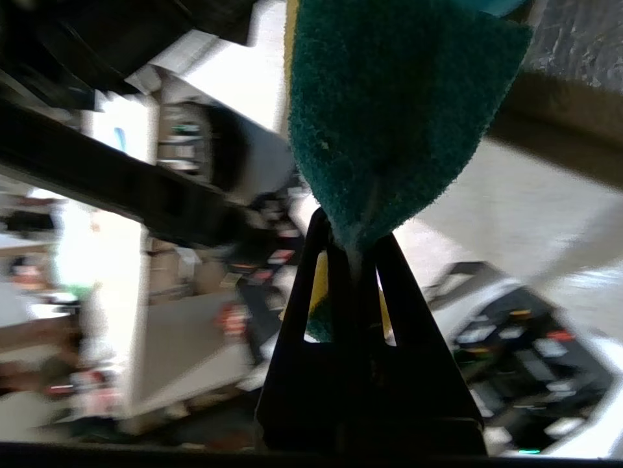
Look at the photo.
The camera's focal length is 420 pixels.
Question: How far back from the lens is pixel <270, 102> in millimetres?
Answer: 626 mm

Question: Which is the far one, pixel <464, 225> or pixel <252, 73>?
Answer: Pixel <252, 73>

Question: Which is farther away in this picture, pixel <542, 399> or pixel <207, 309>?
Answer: Pixel <207, 309>

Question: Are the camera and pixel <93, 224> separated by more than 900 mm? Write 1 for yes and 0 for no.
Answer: 1

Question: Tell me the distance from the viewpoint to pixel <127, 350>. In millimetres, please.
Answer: 1456 mm

